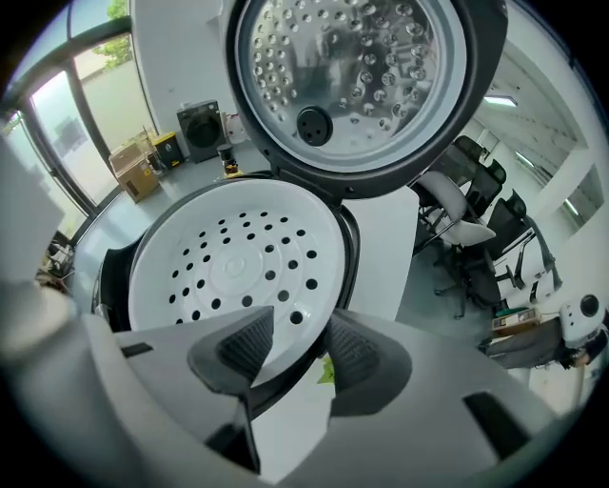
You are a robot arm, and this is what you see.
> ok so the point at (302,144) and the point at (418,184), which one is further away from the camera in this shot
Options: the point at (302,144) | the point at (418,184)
the point at (418,184)
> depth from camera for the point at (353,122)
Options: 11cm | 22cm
11cm
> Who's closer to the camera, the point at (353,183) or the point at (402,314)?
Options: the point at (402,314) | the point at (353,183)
the point at (353,183)
